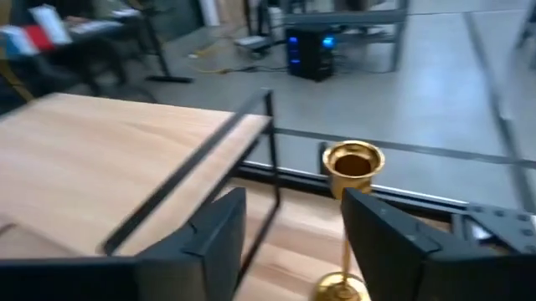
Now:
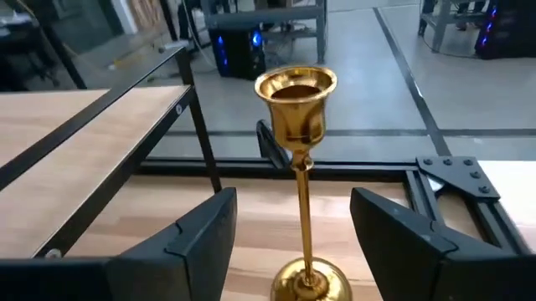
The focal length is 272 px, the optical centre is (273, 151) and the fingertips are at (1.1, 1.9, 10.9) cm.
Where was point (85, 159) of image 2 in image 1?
[199, 173]
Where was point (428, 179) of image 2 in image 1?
[474, 226]
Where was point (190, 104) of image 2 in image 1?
[269, 131]
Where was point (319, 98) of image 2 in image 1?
[368, 176]
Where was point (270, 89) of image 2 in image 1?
[333, 160]
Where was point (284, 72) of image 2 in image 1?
[344, 145]
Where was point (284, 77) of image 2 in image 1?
[344, 149]
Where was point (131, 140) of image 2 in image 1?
[226, 162]
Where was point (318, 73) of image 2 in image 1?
[371, 152]
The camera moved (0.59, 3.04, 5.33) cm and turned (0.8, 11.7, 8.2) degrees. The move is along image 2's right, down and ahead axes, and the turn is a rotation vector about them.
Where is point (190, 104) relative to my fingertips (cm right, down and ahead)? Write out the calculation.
Same point in image 1: (269, 131)
Lens distortion: small
With the camera's turn undone = (269, 131) rotated by (-0.8, -11.7, -8.2) degrees = (210, 139)
Disparity in y = 139 − 104 = 35 px
Pixels from centre = 139 − 151 = -12 px
Depth = (focal length × move down − pixels from centre × move ahead) / disparity = (272 × 3.04 − (-12) × 5.33) / 35 = (826.88 − (-63.96)) / 35 = 890.84 / 35 = 25.5 cm
Right of the camera = (x − centre x) × depth / focal length = (190 − 273) × 25.5 / 272 = -7.8 cm
Down from the camera = (y − centre y) × depth / focal length = (104 − 151) × 25.5 / 272 = -4.4 cm
Offset = (right, down, depth) − fingertips = (-7.8, -4.4, 25.5) − (1.1, 1.9, 10.9) = (-8.9, -6.3, 14.6) cm
Would the fingertips close on that exact spot? no
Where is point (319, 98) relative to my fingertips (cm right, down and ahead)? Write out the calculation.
Same point in image 1: (368, 176)
Lens distortion: small
With the camera's turn undone = (368, 176) rotated by (-0.8, -11.7, -8.2) degrees = (312, 169)
Disparity in y = 169 − 98 = 71 px
Pixels from centre = 169 − 151 = 18 px
Depth = (focal length × move down − pixels from centre × move ahead) / disparity = (272 × 3.04 − 18 × 5.33) / 71 = (826.88 − 95.94) / 71 = 730.94 / 71 = 10.3 cm
Right of the camera = (x − centre x) × depth / focal length = (319 − 273) × 10.3 / 272 = 1.7 cm
Down from the camera = (y − centre y) × depth / focal length = (98 − 151) × 10.3 / 272 = -2.0 cm
Offset = (right, down, depth) − fingertips = (1.7, -2.0, 10.3) − (1.1, 1.9, 10.9) = (0.6, -3.9, -0.6) cm
Would the fingertips close on that exact spot? no
